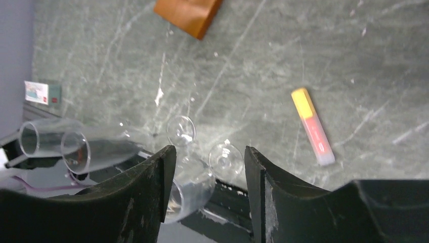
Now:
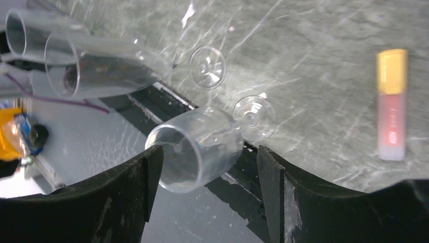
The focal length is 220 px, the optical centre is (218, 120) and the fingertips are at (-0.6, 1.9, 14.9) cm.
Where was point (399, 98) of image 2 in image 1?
[314, 119]
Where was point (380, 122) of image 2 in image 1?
[310, 138]
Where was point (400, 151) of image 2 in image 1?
[330, 155]
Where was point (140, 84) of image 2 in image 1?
[129, 154]
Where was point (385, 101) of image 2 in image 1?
[306, 123]
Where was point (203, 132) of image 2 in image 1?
[183, 175]
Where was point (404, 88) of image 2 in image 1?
[314, 112]
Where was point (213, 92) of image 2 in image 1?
[189, 149]
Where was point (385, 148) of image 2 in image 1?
[320, 156]
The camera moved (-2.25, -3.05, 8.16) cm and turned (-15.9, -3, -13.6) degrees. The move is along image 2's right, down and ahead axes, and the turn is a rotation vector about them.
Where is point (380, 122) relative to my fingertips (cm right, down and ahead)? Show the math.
In image 1: (310, 138)
Lens distortion: small
Corrected for the turn = (310, 138) rotated by (15.9, 3, 13.6) degrees = (324, 100)
Parallax in x = 324 - 380 = -56 px
Pixels from centre = 324 - 218 = 106 px
Depth = (focal length × move right - pixels from centre × move ahead) / parallax = (220 × (-2.25) - 106 × 8.16) / (-56) = (-495 - 864.96) / (-56) = -1359.96 / (-56) = 24.3 cm
Right of the camera ≈ 18.1 cm
Down from the camera ≈ 0.2 cm
Offset = (right, down, depth) - fingertips = (18.1, 0.2, 24.3) - (-0.6, 1.9, 14.9) = (18.7, -1.7, 9.4) cm
Between the fingers? no
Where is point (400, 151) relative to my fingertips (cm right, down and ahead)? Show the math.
In image 1: (330, 155)
Lens distortion: small
Corrected for the turn = (330, 155) rotated by (15.9, 3, 13.6) degrees = (338, 121)
Parallax in x = 338 - 400 = -62 px
Pixels from centre = 338 - 218 = 120 px
Depth = (focal length × move right - pixels from centre × move ahead) / parallax = (220 × (-2.25) - 120 × 8.16) / (-62) = (-495 - 979.2) / (-62) = -1474.2 / (-62) = 23.8 cm
Right of the camera ≈ 20.0 cm
Down from the camera ≈ 3.3 cm
Offset = (right, down, depth) - fingertips = (20.0, 3.3, 23.8) - (-0.6, 1.9, 14.9) = (20.6, 1.4, 8.9) cm
Between the fingers? no
